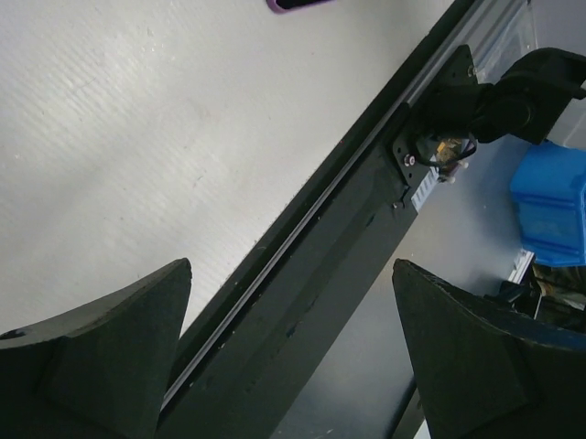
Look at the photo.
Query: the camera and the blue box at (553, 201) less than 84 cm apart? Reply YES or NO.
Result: YES
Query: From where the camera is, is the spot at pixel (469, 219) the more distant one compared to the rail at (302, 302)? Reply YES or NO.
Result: YES
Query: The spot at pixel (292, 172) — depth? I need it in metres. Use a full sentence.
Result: The range from the camera to the spot at pixel (292, 172) is 0.331 m.
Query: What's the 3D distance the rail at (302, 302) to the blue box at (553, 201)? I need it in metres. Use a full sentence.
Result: Between the rail at (302, 302) and the blue box at (553, 201), the distance is 0.503 m.
